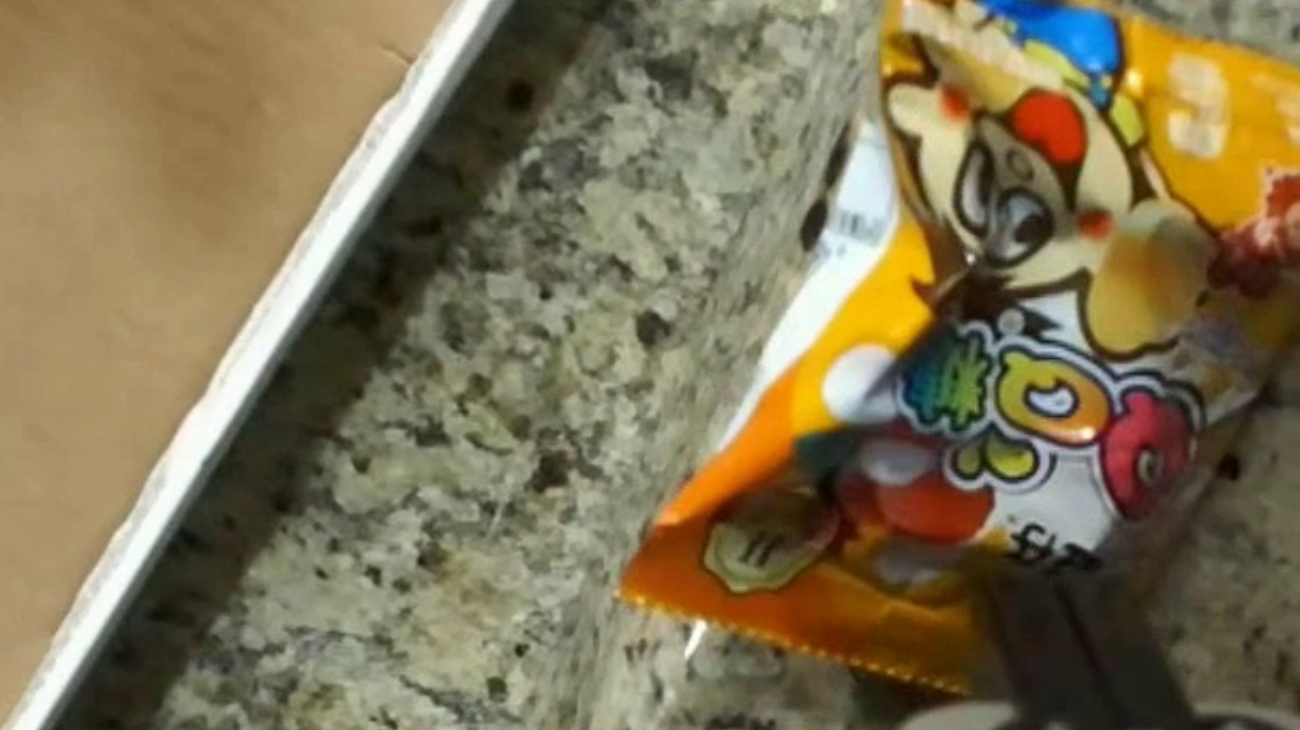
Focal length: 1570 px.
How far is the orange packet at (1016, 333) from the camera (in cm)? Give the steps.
Actual size ≈ 10.9 cm
Endpoints: (876, 674), (1147, 19)
Size in the image = √((1147 − 876)² + (674 − 19)²) = 709 px
Distance = focal length × actual size ÷ size in the image = 1570 × 10.9 ÷ 709 = 24.1 cm
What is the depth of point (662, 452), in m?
0.349
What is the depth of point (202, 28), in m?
0.318
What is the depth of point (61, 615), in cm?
35.3
